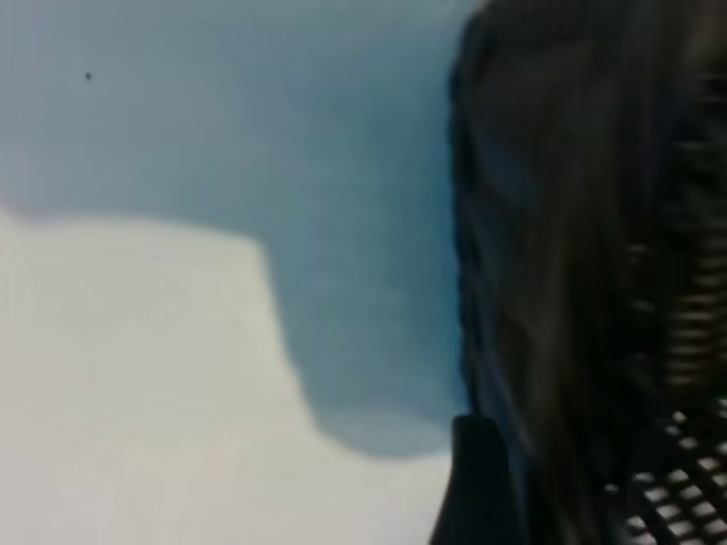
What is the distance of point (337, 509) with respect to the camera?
0.573 feet

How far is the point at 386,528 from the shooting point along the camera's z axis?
185 millimetres

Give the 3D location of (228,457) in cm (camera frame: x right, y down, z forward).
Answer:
(-3.7, 5.2, 15.3)

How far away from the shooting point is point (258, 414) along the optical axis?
0.151 meters

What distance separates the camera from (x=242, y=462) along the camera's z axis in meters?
0.155

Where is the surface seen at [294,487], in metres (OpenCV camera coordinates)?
(-0.021, 0.065, 0.165)

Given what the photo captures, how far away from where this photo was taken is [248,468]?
15.6cm

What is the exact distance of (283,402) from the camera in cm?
15.2

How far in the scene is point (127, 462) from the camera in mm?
143

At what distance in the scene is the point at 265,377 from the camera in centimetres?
14.7

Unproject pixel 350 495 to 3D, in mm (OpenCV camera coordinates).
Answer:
(-6, 71, 174)

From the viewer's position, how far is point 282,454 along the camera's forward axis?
15.9 cm
